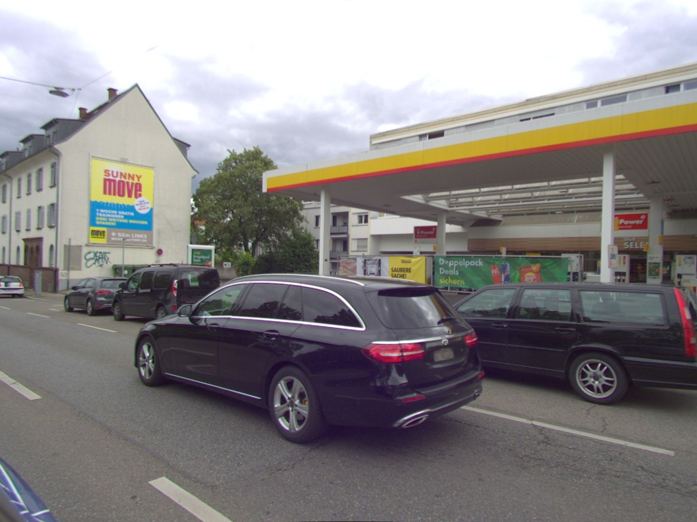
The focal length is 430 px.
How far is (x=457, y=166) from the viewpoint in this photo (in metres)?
14.6

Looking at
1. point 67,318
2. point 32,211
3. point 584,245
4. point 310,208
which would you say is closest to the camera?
point 67,318

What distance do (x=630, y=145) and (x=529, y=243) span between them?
55.3ft

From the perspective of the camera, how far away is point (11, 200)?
42770 mm

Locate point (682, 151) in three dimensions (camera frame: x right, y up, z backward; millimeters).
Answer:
(9366, 2979, -12130)

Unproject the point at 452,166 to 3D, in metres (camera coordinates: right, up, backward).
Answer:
(3.53, 3.11, -14.70)

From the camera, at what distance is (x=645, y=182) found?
1586 cm

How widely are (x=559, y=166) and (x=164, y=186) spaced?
33.4 meters

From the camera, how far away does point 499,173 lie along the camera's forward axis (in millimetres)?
15542

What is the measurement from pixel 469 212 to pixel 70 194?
29.1m

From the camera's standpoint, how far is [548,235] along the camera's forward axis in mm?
27246

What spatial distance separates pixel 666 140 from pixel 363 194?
12153mm

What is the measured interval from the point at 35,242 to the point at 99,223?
7.07 m

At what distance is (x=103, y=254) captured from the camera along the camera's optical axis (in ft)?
113

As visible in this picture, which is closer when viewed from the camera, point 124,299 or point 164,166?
point 124,299

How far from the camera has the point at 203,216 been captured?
39.6m

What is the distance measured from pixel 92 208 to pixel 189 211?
8084 mm

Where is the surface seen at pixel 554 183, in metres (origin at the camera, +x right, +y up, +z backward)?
(8.66, 3.15, -18.20)

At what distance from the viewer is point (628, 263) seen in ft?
60.0

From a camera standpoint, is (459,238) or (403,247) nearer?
(459,238)

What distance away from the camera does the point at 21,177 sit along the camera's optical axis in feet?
134

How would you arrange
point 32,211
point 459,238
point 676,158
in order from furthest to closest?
1. point 32,211
2. point 459,238
3. point 676,158
